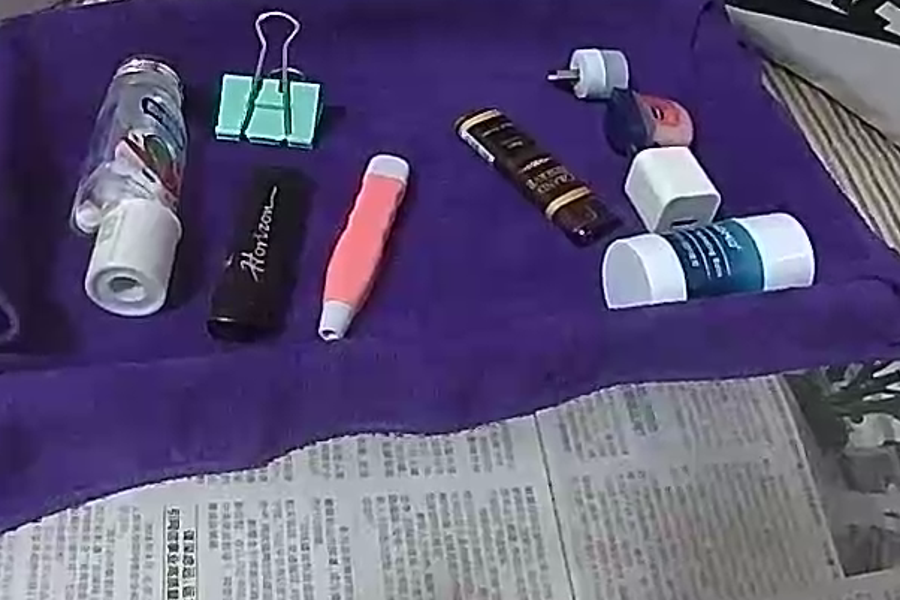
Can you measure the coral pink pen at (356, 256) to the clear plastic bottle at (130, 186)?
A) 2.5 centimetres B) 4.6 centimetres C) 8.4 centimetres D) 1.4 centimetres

C)

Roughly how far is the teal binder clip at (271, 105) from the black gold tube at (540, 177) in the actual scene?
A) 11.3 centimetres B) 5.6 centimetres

A)

